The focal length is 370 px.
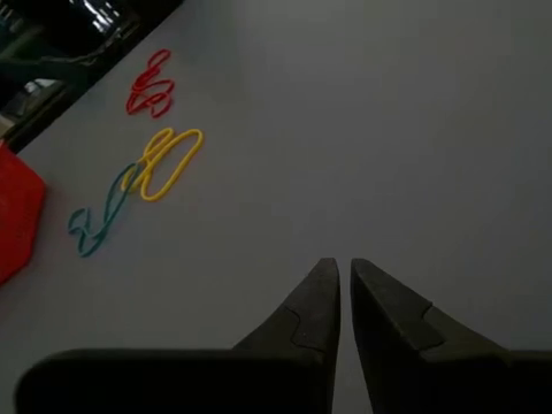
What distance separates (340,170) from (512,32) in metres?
0.113

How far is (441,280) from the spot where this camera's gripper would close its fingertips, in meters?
0.051

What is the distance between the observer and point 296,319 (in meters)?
0.069

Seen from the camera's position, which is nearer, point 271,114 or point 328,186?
point 328,186

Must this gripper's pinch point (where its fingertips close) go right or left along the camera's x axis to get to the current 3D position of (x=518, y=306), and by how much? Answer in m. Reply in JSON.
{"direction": "right", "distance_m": 0.059}

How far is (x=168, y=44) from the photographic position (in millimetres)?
476

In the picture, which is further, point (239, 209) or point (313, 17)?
point (313, 17)

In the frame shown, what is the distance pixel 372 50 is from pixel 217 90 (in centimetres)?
14.3

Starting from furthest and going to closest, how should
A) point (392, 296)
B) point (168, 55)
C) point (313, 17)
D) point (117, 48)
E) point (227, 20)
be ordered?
point (117, 48) > point (168, 55) > point (227, 20) > point (313, 17) > point (392, 296)

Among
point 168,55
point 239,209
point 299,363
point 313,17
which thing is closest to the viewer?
point 299,363

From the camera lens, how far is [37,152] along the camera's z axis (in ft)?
1.713

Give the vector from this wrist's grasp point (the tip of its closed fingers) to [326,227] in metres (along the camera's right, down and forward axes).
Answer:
(0.004, -0.010, 0.074)

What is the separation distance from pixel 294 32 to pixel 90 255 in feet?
0.787

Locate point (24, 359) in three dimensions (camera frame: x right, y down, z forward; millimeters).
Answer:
(-168, 102, 265)

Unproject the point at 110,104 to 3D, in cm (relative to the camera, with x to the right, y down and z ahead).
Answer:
(-19.6, -12.3, 46.7)

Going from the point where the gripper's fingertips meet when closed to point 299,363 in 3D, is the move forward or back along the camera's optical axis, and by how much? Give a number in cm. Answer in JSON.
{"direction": "back", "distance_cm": 7.2}

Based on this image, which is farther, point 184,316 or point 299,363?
point 184,316

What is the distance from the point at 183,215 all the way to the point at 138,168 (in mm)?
97

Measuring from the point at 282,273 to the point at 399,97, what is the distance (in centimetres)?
11.5

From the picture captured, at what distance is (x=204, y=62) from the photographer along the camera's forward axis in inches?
15.01

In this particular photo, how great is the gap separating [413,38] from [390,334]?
0.209 meters

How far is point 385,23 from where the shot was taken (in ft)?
0.813

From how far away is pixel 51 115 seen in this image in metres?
0.563

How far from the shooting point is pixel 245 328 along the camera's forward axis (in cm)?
17.5

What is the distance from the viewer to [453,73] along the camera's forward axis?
189 mm

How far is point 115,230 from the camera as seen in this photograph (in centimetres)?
29.3

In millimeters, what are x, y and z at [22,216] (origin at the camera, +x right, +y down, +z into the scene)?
(-237, 9, 372)
